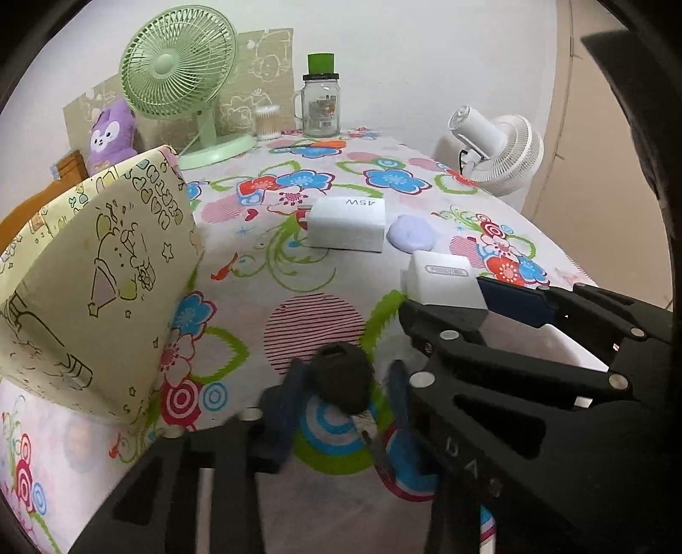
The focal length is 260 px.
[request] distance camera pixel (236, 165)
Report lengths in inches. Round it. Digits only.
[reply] 14
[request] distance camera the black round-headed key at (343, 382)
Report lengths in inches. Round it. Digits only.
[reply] 5
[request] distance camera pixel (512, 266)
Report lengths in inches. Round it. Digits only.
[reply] 7
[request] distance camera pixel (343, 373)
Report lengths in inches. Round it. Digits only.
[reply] 5
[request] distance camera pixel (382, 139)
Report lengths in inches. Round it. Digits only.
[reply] 18
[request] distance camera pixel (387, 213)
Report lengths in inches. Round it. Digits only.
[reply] 9
